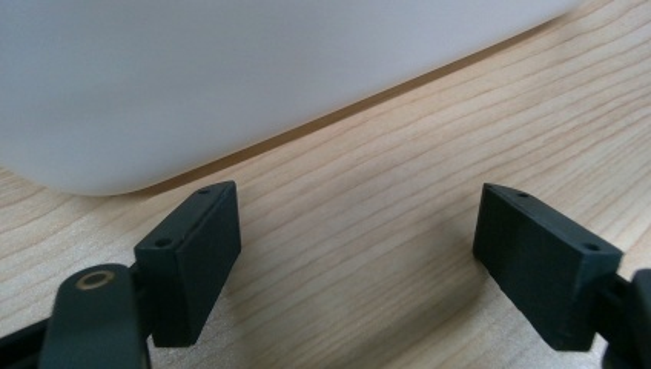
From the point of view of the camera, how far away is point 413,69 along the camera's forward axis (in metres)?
0.123

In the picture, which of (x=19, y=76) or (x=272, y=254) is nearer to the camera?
(x=19, y=76)

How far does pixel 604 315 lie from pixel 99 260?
0.128 metres

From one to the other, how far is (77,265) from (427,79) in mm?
144

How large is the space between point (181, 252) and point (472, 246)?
0.282ft

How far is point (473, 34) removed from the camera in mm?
125

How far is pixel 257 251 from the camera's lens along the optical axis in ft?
0.345

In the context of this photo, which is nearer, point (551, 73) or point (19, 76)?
point (19, 76)

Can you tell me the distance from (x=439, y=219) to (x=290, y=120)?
5.9cm

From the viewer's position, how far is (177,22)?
0.069 meters

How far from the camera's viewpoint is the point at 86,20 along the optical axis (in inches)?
2.42

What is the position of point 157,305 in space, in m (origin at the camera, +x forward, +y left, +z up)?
(0.063, 0.032, -0.023)

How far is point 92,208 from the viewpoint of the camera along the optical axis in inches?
4.36

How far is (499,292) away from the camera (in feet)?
0.326

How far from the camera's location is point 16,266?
0.332 ft

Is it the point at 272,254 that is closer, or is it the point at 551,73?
the point at 272,254

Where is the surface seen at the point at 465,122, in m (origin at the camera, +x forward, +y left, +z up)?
(0.130, -0.055, 0.024)
